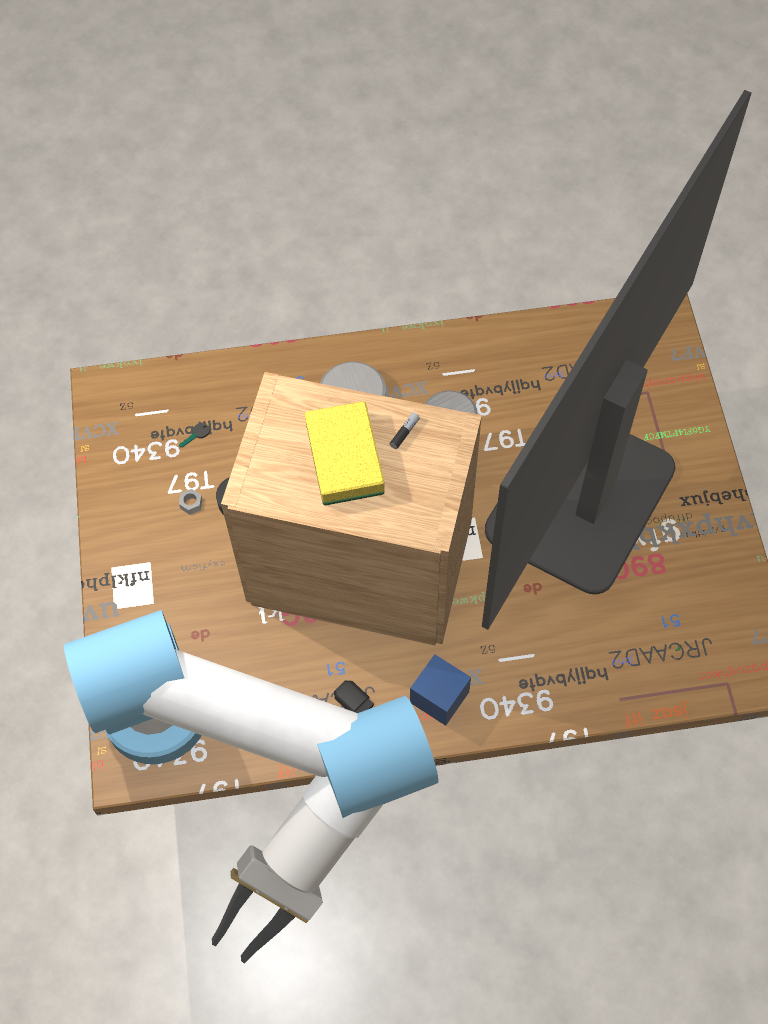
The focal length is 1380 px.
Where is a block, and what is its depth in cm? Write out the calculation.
Position in the image: (440, 689)
Endpoints: (425, 711), (454, 667)
Size in the image = sqrt((454 - 425)^2 + (711 - 667)^2) = 53 px
Physical size ≈ 6.1 cm
Distance from the camera = focal length * physical size / size in the image = 1380 * 6.1 / 53 = 158.8 cm
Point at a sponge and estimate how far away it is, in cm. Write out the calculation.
Position in the image: (344, 453)
Endpoints: (335, 406), (354, 499)
Size in the image = sqrt((354 - 335)^2 + (499 - 406)^2) = 95 px
Physical size ≈ 10.4 cm
Distance from the camera = focal length * physical size / size in the image = 1380 * 10.4 / 95 = 151.1 cm
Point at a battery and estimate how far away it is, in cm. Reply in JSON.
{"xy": [404, 430], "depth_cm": 145.0}
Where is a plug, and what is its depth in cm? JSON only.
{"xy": [352, 697], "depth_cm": 158.0}
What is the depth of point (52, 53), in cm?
287.5
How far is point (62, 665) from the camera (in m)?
2.260
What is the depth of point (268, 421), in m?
1.469
